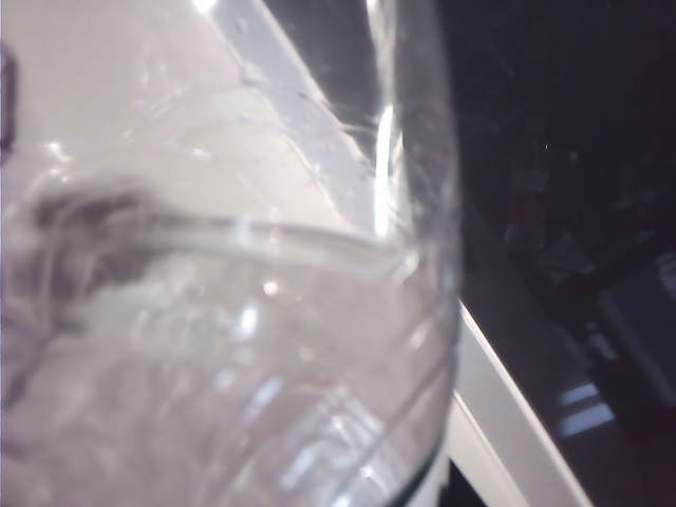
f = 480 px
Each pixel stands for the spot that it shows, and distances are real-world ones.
The vector from point (x=637, y=17) to point (x=623, y=472) has a length of 41.6 cm.
The vector from point (x=627, y=54) to point (x=579, y=144) has a length of 7.9 cm.
The vector from point (x=654, y=339) to point (x=586, y=277) has a length of 8.0 cm.
Point (x=637, y=17) lies at roughly 39.5 cm from the camera.
